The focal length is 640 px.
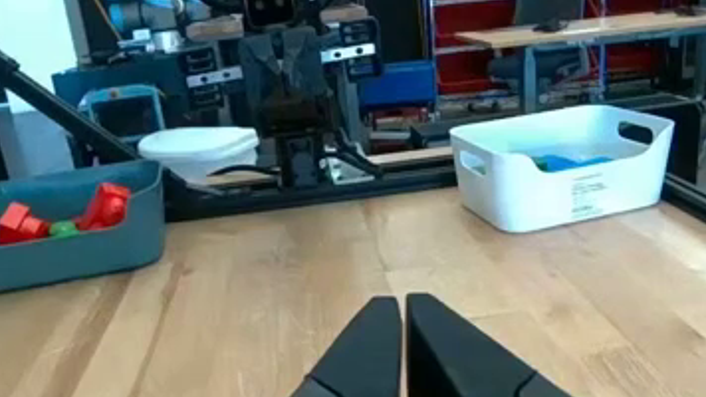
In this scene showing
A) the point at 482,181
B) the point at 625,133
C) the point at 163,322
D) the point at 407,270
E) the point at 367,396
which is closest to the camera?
the point at 367,396

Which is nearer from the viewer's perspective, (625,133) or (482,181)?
(482,181)

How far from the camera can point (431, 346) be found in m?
0.085

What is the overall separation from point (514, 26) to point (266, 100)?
3432 millimetres

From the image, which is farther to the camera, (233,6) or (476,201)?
(476,201)

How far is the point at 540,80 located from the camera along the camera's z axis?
363.0cm

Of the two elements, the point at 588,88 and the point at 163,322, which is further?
the point at 588,88

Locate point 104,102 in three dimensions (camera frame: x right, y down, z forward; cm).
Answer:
(-102.4, -39.5, 263.0)

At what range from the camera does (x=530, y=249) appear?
0.583m

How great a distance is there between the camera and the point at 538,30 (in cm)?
333.4

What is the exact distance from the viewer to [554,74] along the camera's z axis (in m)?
3.686

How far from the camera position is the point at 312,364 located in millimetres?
439

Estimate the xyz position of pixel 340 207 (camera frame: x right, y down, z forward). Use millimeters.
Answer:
(-15, 11, 744)

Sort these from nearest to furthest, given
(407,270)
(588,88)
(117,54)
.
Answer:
(407,270)
(117,54)
(588,88)

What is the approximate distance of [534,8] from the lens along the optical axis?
3693 millimetres

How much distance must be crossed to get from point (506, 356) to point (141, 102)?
9.013 feet

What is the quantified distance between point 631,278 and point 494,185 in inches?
6.03

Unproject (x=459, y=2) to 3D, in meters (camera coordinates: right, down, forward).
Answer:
(0.631, -1.162, 3.878)

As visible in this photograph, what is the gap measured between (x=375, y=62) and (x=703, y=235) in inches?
12.96

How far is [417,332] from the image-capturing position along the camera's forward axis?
0.294 ft

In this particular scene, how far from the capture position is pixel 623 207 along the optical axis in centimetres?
63.4

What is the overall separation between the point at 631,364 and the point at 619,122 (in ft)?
1.248

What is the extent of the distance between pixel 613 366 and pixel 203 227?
473 millimetres
